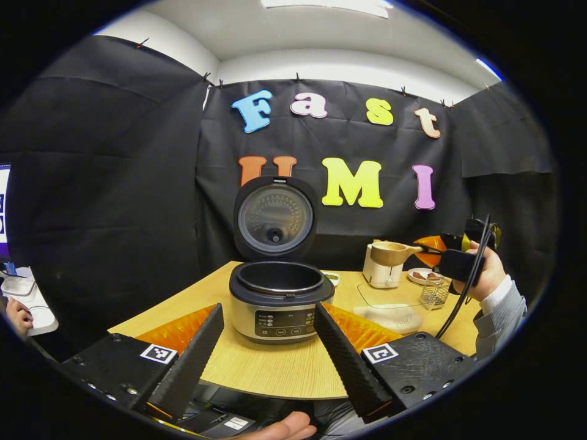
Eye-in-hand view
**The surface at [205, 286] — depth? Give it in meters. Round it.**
0.60

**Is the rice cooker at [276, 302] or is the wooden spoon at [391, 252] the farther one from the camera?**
wooden spoon

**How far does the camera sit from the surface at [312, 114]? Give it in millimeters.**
1019

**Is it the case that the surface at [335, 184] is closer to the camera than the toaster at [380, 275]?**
No.

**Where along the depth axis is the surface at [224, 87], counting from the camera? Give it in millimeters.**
1001

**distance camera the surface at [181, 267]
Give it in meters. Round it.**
0.91

